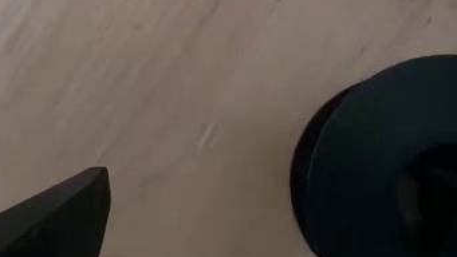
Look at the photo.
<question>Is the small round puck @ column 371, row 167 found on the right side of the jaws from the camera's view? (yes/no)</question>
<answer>yes</answer>
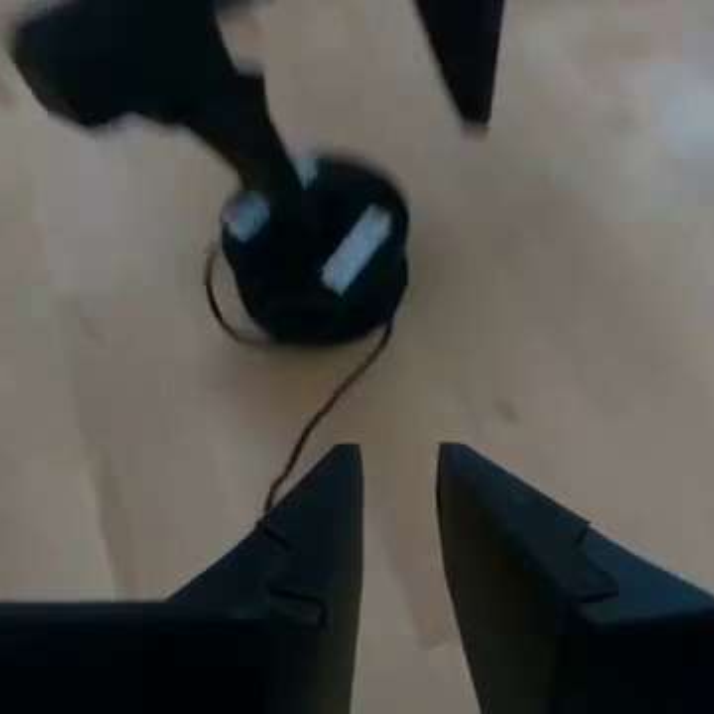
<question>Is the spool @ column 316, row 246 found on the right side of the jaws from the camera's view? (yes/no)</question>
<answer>no</answer>
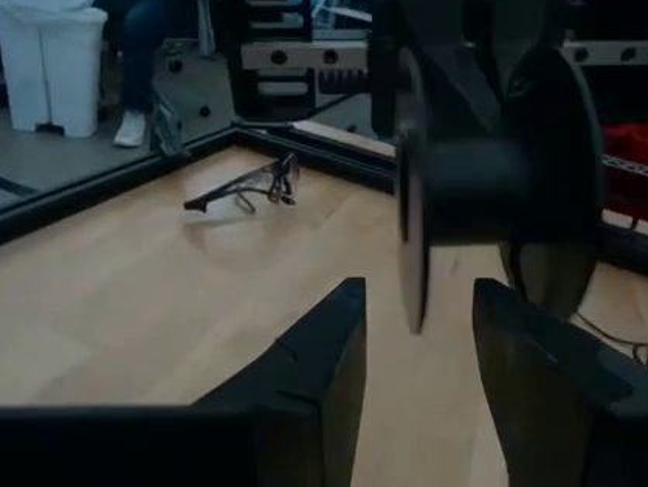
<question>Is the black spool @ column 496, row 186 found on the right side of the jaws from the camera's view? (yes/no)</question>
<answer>yes</answer>
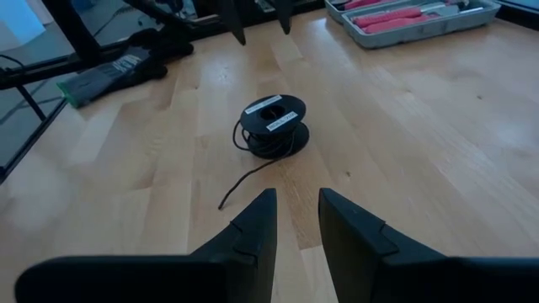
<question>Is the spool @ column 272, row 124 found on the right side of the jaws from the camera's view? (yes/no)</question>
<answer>no</answer>
